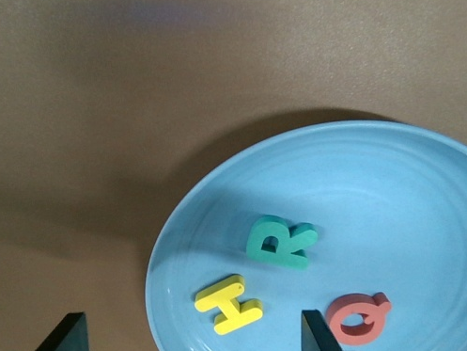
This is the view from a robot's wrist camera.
L/R of the blue plate at (414,215) w.r.t. gripper	right
the blue plate at (414,215) observed depth (cm)	18.9
TCP vertical move in camera frame for the blue plate at (414,215)	up
